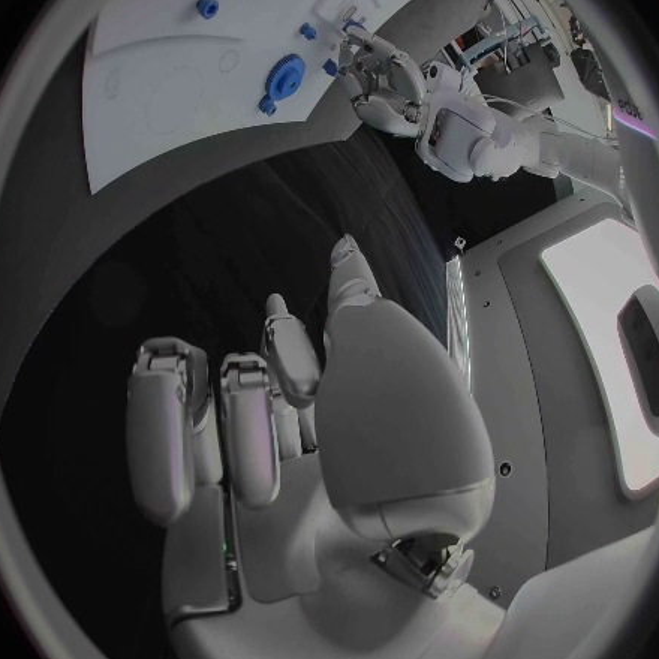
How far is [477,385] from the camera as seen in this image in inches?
57.08

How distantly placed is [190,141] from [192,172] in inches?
2.36

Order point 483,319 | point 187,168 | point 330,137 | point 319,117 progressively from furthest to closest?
1. point 483,319
2. point 330,137
3. point 319,117
4. point 187,168

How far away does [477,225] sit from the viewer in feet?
8.418

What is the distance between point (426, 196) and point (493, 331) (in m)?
1.961

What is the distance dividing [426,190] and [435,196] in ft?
0.525

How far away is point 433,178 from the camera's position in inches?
97.54

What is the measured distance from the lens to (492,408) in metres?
1.225

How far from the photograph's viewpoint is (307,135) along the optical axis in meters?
0.422

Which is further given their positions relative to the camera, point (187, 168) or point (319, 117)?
point (319, 117)

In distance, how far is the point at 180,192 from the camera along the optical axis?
22.4 cm

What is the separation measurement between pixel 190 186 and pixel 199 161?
0.040 m

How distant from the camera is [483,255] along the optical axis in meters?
2.460

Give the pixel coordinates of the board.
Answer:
[158,48]

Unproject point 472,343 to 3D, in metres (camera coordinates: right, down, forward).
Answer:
(1.456, 0.111, 1.758)

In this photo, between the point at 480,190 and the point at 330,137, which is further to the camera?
the point at 480,190

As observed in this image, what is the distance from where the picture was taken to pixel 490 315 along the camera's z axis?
1.762m

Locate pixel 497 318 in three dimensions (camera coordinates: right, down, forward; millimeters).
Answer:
(1738, -100, 1661)
